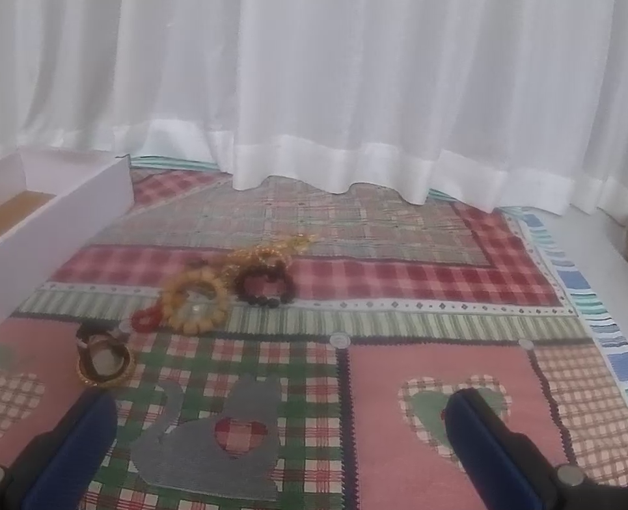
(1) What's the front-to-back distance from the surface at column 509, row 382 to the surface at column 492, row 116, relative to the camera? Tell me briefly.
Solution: Around 27.1 cm, I think.
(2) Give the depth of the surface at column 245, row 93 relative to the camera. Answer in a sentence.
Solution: It's about 63.7 cm away.
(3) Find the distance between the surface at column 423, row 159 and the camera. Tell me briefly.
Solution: Looks like 70.0 cm.
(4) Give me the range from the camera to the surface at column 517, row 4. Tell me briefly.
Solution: Estimated at 56.2 cm.
